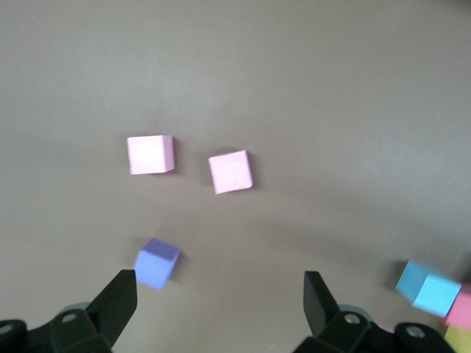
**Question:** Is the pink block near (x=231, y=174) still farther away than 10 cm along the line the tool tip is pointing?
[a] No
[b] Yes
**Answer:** b

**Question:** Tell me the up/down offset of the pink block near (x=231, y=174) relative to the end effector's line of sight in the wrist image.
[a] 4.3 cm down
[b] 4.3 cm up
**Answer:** b

